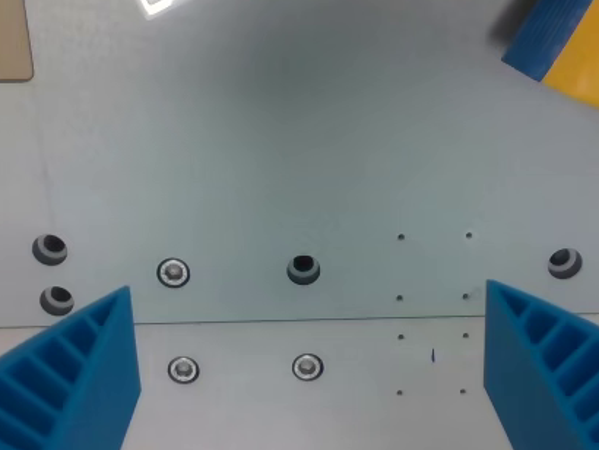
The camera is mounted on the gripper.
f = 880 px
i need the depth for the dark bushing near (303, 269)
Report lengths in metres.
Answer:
0.474 m.
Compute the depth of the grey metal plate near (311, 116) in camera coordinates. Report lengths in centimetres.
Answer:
44.0 cm.
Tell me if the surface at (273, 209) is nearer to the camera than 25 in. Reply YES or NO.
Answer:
YES.
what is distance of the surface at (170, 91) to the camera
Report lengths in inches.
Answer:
17.1 in.
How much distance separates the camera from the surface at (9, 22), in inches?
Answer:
16.6 in.
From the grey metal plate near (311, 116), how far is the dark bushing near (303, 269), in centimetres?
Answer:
8.6 cm.
